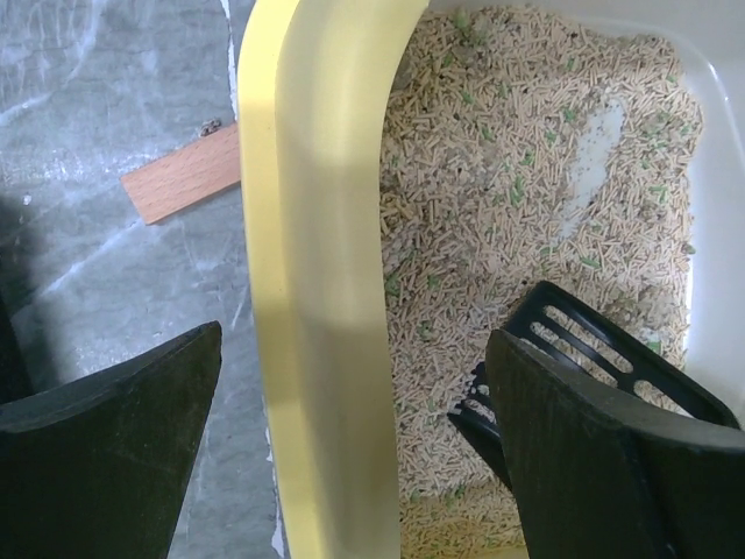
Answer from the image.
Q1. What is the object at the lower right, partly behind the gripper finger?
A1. A black slotted scoop

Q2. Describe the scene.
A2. A white tray with a wide yellow rim holds beige pellets with some green ones mixed in, and a black slotted scoop lies on them. To the left is a grey marble-patterned surface with a small flat piece of wood beside the rim. Two dark gripper fingers reach in from the bottom of the view.

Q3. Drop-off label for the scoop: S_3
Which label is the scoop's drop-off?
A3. S_3

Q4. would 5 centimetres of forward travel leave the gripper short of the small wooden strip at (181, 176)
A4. Yes

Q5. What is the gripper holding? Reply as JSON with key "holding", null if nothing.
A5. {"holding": null}

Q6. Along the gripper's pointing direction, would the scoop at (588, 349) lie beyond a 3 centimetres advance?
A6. Yes

